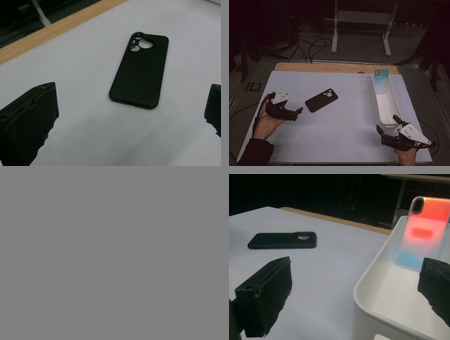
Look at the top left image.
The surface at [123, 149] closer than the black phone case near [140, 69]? Yep
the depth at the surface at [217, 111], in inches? 3.0 inches
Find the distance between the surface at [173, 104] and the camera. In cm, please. 22.2 centimetres
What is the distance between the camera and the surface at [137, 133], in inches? 8.1 inches
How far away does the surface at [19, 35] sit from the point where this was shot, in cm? 151.9 centimetres
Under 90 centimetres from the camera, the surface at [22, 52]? Yep
